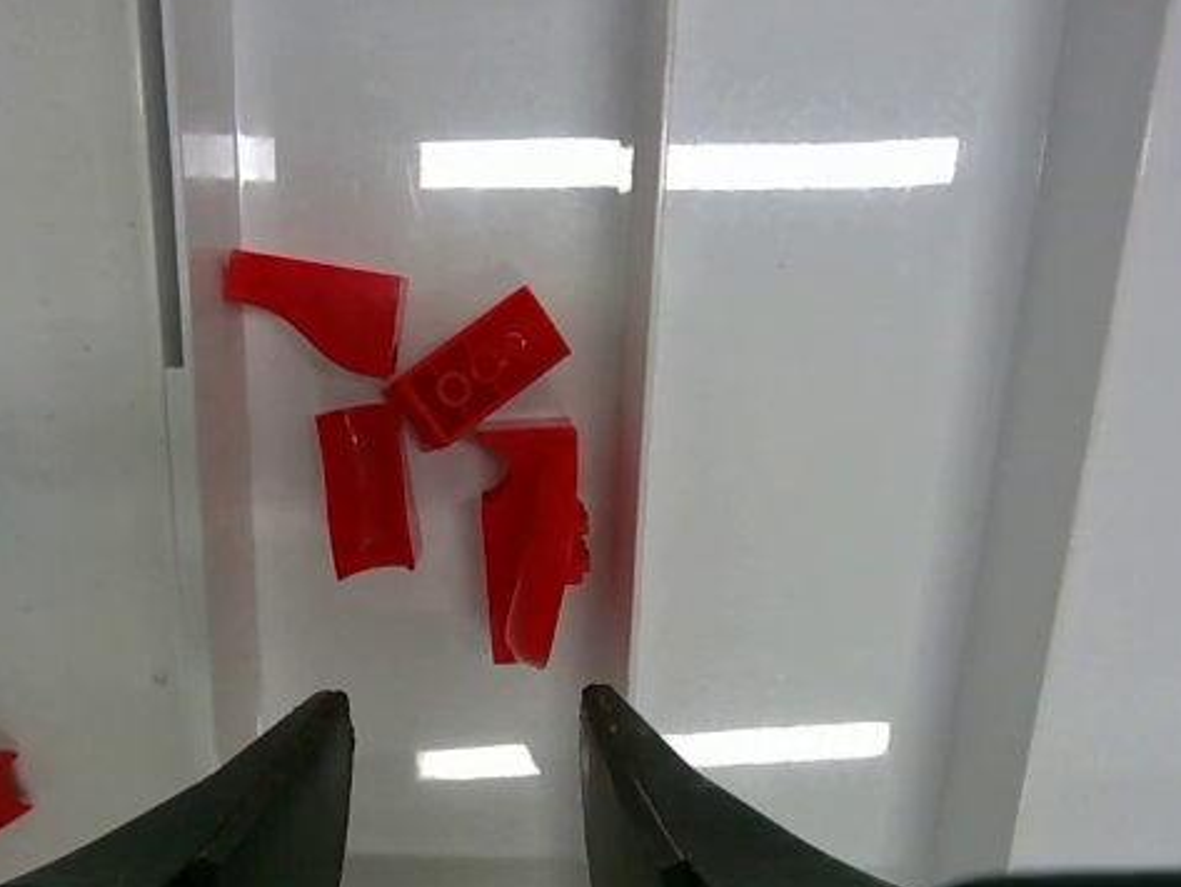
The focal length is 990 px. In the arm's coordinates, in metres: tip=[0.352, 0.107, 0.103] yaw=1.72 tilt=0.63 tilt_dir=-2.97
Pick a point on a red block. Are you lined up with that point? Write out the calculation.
Red block: at (513, 343)
Spot straight below the gripper: (479, 612)
Gap right in the picture ≈ 0.007 m
Gap up in the picture ≈ 0.054 m
Picture right, in the arm's axes = (cos(yaw), sin(yaw)) = (cos(1.72), sin(1.72)) = (-0.149, 0.989)
Picture up, in the arm's axes = (-sin(yaw), cos(yaw)) = (-0.989, -0.149)
Move = gap right × picture right + gap up × picture up = 0.007 × (-0.149, 0.989) + 0.054 × (-0.989, -0.149) = (-0.054, -0.001) m
Goal = tip + move = (0.352, 0.107) + (-0.054, -0.001) = (0.298, 0.106) m
Distance to move = √((-0.054)² + (-0.001)²) = 0.054 m
Lined up (within 0.02 m)? 0.054 ≥ 0.02, so no
